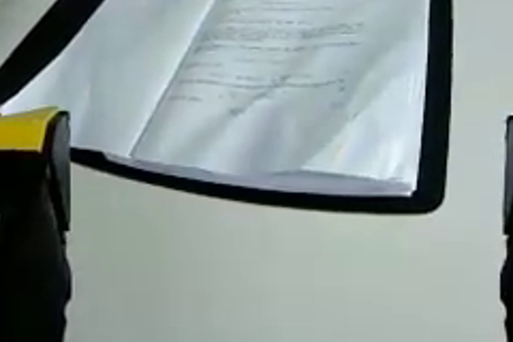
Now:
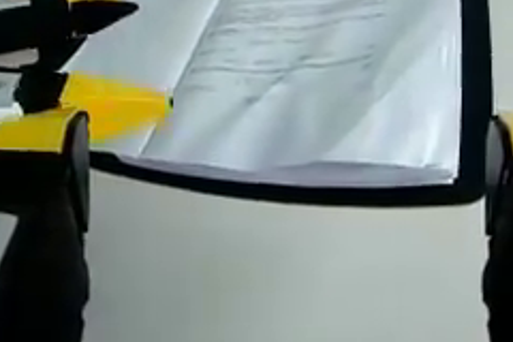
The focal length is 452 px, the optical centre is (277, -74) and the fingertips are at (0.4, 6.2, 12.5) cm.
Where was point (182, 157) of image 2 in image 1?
[170, 159]
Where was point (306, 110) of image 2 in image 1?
[286, 124]
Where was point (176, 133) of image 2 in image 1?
[163, 137]
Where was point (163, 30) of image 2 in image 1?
[149, 39]
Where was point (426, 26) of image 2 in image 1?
[396, 56]
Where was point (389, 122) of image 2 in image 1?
[360, 140]
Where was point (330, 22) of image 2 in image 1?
[310, 46]
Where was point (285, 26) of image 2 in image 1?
[268, 47]
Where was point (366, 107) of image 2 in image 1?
[340, 125]
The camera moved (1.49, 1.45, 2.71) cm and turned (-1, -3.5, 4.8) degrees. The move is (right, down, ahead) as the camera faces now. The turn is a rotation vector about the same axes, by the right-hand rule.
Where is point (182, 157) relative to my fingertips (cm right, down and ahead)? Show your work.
Match in image 1: (170, 159)
Lens distortion: noticeable, but triangulation still works here
With the camera's turn undone = (170, 159) rotated by (1, 3.5, -4.8) degrees = (219, 153)
Disparity in x = 219 − 182 = 37 px
Pixels from centre = 219 − 277 = -58 px
Depth = (focal length × move right − pixels from centre × move ahead) ÷ disparity = (452 × 1.49 − (-58) × 2.71) ÷ 37 = (673.48 − (-157.18)) ÷ 37 = 830.66 ÷ 37 = 22.5 cm
Right of the camera ≈ -5.2 cm
Down from the camera ≈ 12.9 cm
Offset = (right, down, depth) − fingertips = (-5.2, 12.9, 22.5) − (0.4, 6.2, 12.5) = (-5.6, 6.7, 10.0) cm
Between the fingers? no
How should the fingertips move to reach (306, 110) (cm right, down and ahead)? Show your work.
Match in image 1: (286, 124)
Lens distortion: noticeable, but triangulation still works here
With the camera's turn undone = (286, 124) rotated by (1, 3.5, -4.8) degrees = (330, 113)
Disparity in x = 330 − 306 = 24 px
Pixels from centre = 330 − 277 = 53 px
Depth = (focal length × move right − pixels from centre × move ahead) ÷ disparity = (452 × 1.49 − 53 × 2.71) ÷ 24 = (673.48 − 143.63) ÷ 24 = 529.85 ÷ 24 = 22.1 cm
Right of the camera ≈ 1.5 cm
Down from the camera ≈ 9.5 cm
Offset = (right, down, depth) − fingertips = (1.5, 9.5, 22.1) − (0.4, 6.2, 12.5) = (1.1, 3.3, 9.6) cm
Between the fingers? no
